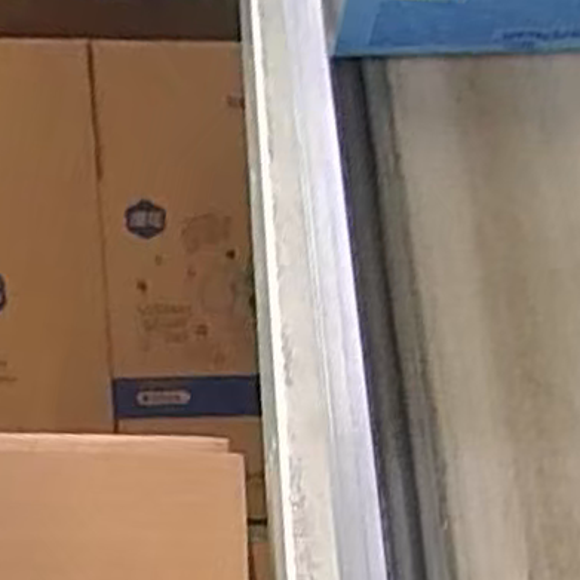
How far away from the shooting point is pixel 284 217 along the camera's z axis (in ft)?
1.489

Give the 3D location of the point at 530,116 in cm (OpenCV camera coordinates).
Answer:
(10.8, -7.8, 48.1)

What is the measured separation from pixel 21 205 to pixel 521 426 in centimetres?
75.8

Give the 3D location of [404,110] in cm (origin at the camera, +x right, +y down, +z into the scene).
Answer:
(5.0, -7.9, 47.2)

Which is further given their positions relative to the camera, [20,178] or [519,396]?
[20,178]

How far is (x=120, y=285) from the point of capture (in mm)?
1107

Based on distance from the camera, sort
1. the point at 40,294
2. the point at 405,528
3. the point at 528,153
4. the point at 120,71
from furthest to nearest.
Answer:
the point at 40,294 → the point at 120,71 → the point at 528,153 → the point at 405,528

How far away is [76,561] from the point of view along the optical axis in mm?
416

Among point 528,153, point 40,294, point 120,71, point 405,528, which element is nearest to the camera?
point 405,528

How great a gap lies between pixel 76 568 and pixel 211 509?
5.6 cm

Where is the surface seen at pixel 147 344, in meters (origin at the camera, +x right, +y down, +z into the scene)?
(-0.148, 0.057, 1.131)

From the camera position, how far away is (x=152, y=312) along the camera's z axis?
1.119 m

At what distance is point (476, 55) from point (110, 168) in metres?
0.624

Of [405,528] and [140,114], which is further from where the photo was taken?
[140,114]

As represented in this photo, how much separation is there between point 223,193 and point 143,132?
96mm

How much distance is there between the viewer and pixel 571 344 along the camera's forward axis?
431mm

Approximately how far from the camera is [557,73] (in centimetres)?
49.1

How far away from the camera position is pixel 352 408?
14.26 inches

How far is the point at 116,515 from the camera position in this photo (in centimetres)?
42.5

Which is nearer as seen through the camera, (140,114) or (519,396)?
(519,396)

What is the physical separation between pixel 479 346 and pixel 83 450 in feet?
0.536

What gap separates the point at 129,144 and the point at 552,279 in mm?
667

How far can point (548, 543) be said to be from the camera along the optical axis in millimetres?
396
